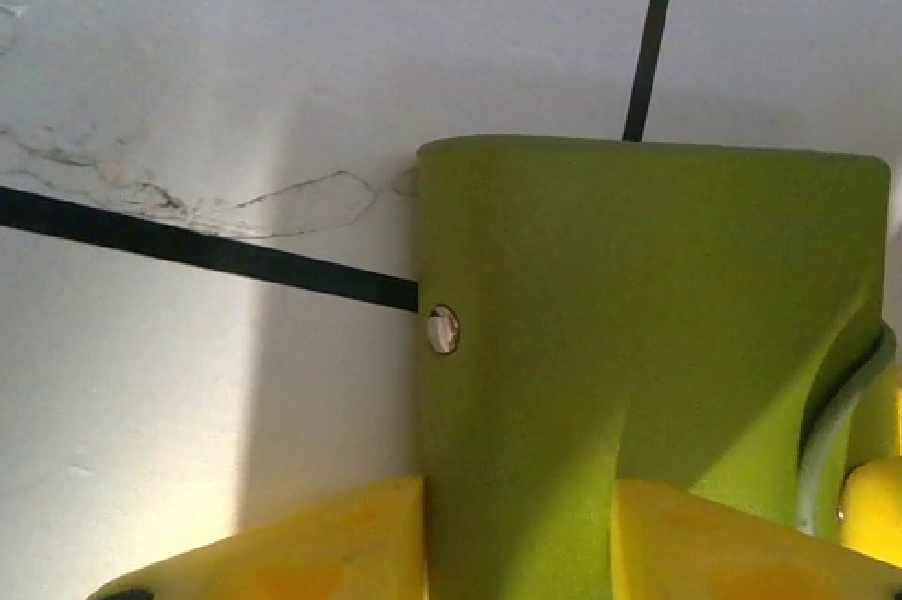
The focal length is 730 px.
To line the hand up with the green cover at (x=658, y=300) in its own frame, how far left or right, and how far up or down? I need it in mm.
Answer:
It's 18 millimeters right and 24 millimeters up.
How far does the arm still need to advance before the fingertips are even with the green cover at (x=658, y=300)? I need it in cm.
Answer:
Approximately 1.3 centimeters.
